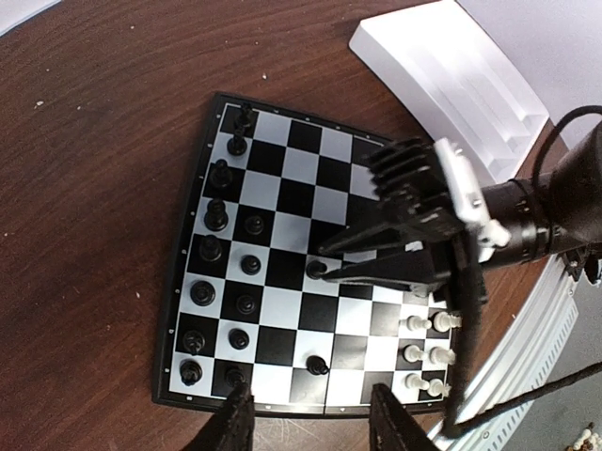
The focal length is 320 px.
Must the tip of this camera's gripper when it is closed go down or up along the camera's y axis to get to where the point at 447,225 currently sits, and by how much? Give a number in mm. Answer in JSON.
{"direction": "up", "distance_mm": 57}

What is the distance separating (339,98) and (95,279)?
306mm

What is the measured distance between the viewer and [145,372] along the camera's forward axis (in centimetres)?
22.1

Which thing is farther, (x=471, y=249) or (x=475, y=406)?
(x=475, y=406)

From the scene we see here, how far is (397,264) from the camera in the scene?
185 millimetres

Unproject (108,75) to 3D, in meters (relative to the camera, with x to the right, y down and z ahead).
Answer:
(-0.213, -0.169, 0.261)

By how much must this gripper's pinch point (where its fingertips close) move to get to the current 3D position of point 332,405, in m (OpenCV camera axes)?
(0.018, 0.092, 0.150)

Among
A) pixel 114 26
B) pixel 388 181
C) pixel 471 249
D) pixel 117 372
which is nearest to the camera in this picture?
pixel 388 181

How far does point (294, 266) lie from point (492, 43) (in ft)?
1.659

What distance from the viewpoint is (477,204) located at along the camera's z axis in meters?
0.116

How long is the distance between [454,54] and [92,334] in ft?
1.965

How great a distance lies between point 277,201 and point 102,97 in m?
0.215

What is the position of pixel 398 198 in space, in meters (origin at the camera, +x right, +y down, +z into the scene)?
(0.033, -0.013, 0.113)

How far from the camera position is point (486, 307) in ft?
1.087

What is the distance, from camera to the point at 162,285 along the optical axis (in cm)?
24.1

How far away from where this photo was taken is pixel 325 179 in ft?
0.938

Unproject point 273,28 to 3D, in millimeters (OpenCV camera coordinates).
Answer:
(-44, -253, 332)

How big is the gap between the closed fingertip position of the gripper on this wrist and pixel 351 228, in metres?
0.134

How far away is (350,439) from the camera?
0.835ft

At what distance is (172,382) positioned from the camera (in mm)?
211

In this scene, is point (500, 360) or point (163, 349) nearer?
point (163, 349)

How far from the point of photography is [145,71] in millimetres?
274

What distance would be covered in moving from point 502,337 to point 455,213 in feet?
1.035

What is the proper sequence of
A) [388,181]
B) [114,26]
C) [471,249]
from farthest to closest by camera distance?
[114,26] > [471,249] > [388,181]

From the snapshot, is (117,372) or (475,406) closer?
(117,372)

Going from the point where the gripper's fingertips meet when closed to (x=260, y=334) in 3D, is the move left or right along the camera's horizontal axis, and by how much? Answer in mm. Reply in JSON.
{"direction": "left", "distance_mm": 40}

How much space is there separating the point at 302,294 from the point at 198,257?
0.089 m
